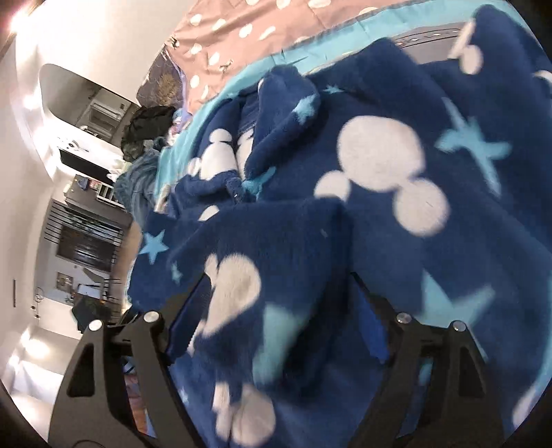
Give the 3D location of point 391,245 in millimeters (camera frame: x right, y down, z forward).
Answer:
(59, 13, 96)

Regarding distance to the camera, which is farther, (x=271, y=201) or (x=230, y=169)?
(x=230, y=169)

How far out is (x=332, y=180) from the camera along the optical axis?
13.4 cm

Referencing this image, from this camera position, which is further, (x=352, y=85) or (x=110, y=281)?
(x=110, y=281)

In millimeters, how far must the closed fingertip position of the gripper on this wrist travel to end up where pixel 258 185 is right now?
90

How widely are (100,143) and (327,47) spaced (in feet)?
10.217

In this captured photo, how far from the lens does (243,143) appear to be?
24.6cm

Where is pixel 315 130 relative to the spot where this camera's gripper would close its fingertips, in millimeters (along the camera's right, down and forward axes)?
(30, -106, 25)

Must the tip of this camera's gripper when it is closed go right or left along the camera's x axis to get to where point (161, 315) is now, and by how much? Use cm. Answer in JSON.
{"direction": "left", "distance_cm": 4.7}

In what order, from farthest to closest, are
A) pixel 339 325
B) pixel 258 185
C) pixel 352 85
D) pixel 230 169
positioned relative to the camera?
pixel 230 169 → pixel 258 185 → pixel 352 85 → pixel 339 325

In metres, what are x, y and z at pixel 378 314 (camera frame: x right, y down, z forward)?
(0.041, 0.039, 0.072)

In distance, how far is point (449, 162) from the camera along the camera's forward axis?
7.5cm

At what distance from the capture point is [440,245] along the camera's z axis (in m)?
0.076

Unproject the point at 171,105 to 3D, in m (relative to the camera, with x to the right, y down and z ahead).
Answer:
(-0.612, -0.669, 1.011)

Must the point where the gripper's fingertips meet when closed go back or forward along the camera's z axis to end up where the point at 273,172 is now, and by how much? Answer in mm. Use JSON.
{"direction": "forward", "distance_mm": 48}

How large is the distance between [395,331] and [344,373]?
4.6 centimetres

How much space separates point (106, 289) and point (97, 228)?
1.305 m

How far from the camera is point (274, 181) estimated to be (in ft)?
0.570

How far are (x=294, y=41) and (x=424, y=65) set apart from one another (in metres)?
0.478

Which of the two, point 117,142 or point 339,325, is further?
point 117,142

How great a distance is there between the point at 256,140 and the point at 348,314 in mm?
164

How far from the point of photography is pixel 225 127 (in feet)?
0.879

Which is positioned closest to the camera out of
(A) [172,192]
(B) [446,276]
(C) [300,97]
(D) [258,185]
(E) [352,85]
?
(B) [446,276]

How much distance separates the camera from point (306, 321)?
9.6 cm

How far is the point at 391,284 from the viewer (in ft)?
0.296

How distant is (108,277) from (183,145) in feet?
14.765

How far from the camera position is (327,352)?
9.7cm
